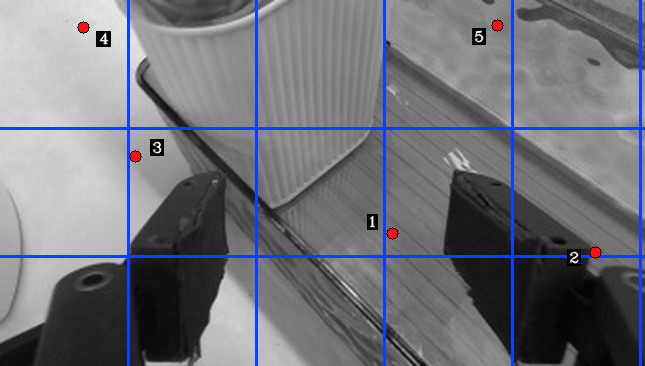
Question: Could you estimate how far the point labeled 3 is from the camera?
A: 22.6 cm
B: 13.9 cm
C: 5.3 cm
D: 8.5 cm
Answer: A

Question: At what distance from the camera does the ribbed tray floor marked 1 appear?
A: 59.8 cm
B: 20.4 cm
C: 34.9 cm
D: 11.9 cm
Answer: B

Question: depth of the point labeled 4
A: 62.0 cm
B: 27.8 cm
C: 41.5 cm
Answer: B

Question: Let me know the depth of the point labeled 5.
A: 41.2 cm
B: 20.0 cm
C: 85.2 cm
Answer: B

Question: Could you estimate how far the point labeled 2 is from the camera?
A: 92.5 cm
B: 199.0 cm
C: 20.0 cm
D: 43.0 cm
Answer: C

